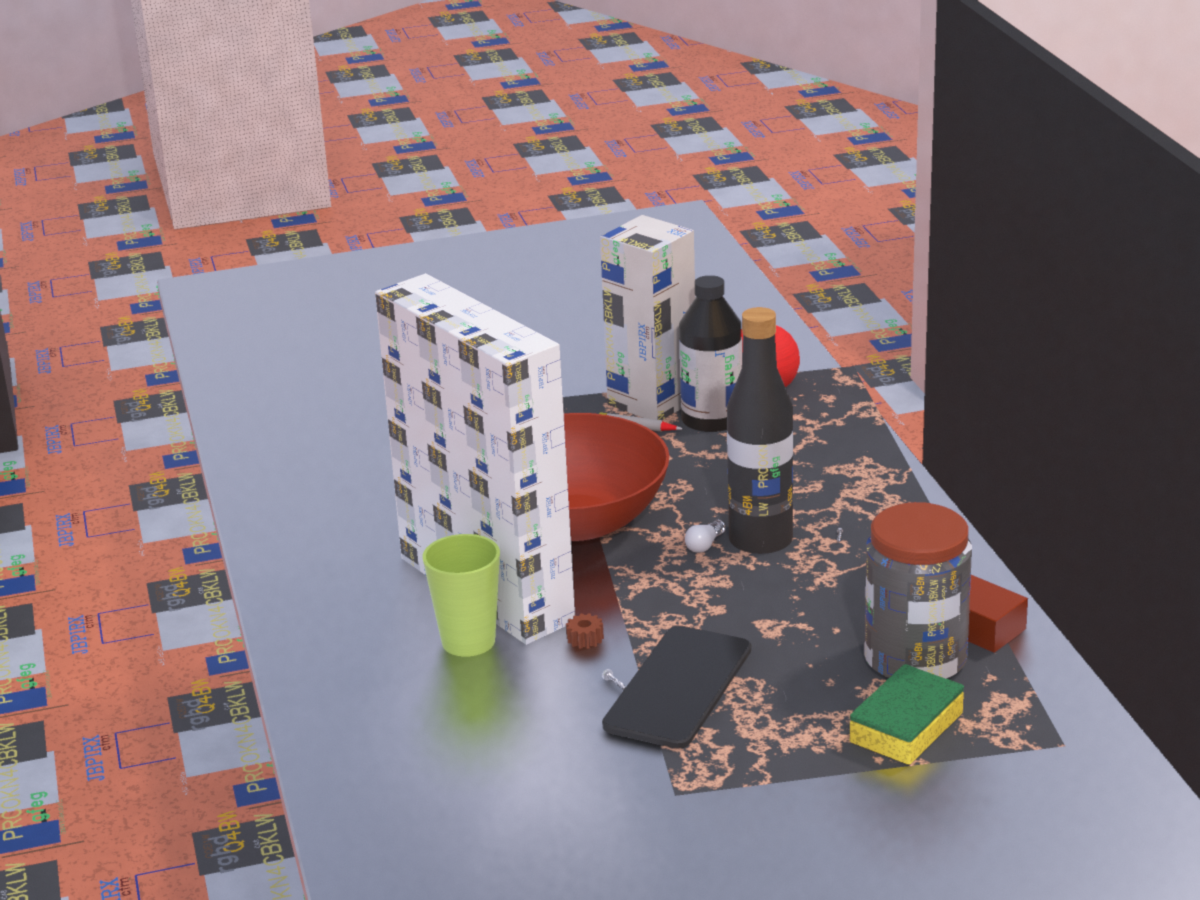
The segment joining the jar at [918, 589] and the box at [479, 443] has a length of 1.3 feet.
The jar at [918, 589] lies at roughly 6.0 feet from the camera.
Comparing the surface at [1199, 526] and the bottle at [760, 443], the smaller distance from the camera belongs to the bottle at [760, 443].
